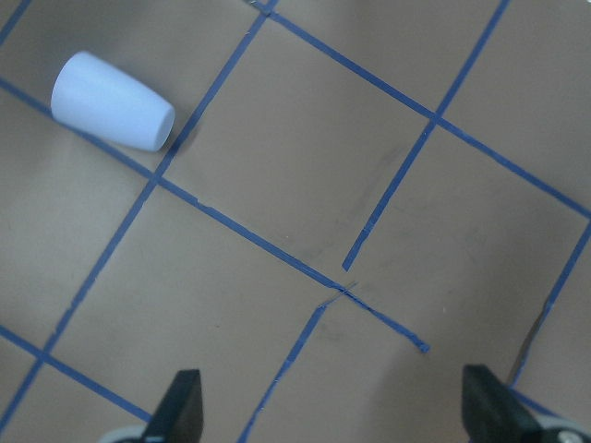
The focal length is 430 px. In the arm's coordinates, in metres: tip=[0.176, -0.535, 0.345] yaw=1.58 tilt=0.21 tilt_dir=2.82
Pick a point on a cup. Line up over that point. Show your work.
Cup: pixel (97, 99)
Going straight down, the gripper lands at: (291, 301)
Gap right in the picture ≈ -0.194 m
Gap up in the picture ≈ 0.214 m
Picture right, in the arm's axes = (cos(yaw), sin(yaw)) = (cos(1.58), sin(1.58)) = (-0.009, 1.000)
Picture up, in the arm's axes = (-sin(yaw), cos(yaw)) = (-1.000, -0.009)
Move = gap right * picture right + gap up * picture up = -0.194 * (-0.009, 1.000) + 0.214 * (-1.000, -0.009) = (-0.212, -0.196) m
Target = tip + move = (0.176, -0.535) + (-0.212, -0.196) = (-0.036, -0.731) m
Distance to move = sqrt((-0.212)^2 + (-0.196)^2) = 0.289 m
Lined up already (within 0.02 m)? 0.289 >= 0.02, so no
